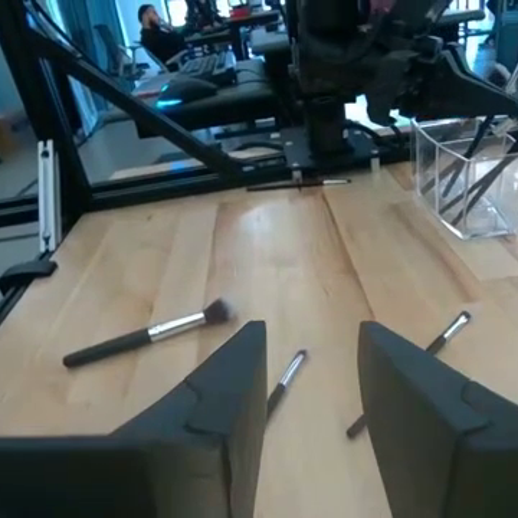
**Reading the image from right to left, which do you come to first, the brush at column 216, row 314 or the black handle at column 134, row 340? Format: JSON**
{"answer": "the brush"}

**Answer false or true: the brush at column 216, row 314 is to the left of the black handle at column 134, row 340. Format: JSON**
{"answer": "false"}

